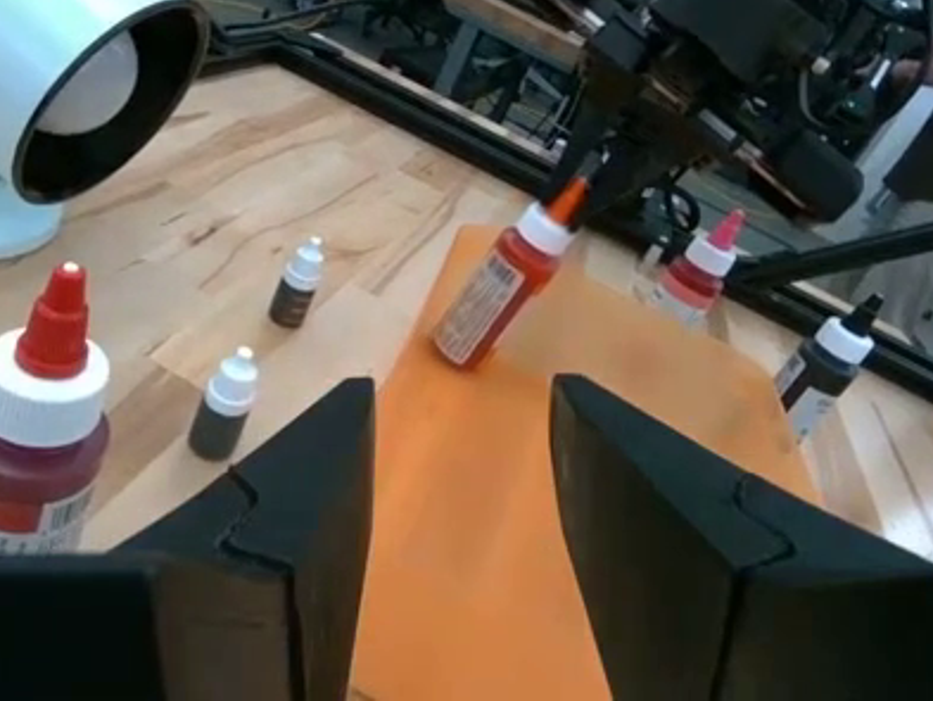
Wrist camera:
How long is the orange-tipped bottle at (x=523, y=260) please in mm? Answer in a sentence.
At its longest, the orange-tipped bottle at (x=523, y=260) measures roughly 121 mm.

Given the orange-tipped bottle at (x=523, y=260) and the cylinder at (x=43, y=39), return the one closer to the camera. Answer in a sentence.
Between the orange-tipped bottle at (x=523, y=260) and the cylinder at (x=43, y=39), the one closer to the camera is the cylinder.

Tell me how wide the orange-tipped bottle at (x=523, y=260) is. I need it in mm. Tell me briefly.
For the orange-tipped bottle at (x=523, y=260), the width is 31 mm.

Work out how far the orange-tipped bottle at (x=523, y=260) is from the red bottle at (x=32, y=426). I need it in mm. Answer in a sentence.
The direct distance between the orange-tipped bottle at (x=523, y=260) and the red bottle at (x=32, y=426) works out to 268 mm.

